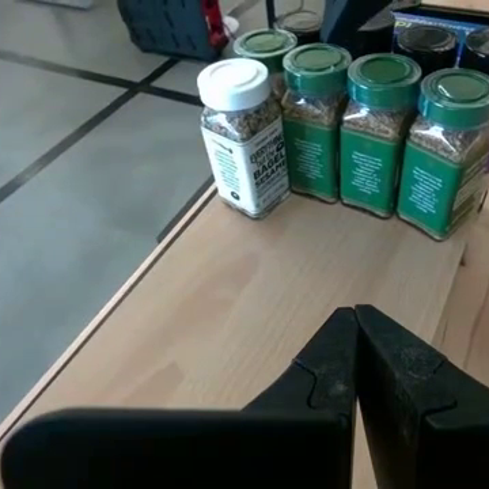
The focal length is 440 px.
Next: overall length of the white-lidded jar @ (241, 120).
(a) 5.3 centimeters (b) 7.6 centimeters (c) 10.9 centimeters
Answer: c
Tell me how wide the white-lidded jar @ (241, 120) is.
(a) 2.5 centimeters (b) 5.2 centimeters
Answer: b
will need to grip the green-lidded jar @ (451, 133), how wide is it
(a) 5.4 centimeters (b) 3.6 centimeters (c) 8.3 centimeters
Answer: a
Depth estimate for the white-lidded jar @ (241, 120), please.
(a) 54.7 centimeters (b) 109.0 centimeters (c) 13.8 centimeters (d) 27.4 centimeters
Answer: d
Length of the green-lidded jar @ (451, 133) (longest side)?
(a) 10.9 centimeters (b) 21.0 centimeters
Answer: a
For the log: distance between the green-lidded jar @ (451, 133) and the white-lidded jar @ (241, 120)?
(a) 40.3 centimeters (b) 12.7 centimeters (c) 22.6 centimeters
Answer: b
